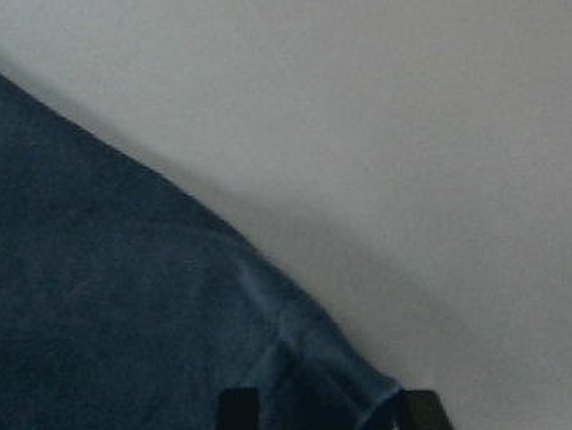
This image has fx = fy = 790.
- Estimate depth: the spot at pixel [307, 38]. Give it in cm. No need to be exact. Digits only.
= 19
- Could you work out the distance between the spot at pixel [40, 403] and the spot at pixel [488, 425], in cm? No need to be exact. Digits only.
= 10
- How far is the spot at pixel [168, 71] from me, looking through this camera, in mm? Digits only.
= 195
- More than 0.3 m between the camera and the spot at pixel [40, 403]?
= no
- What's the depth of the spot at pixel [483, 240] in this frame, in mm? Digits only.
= 179
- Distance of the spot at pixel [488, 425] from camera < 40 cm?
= yes
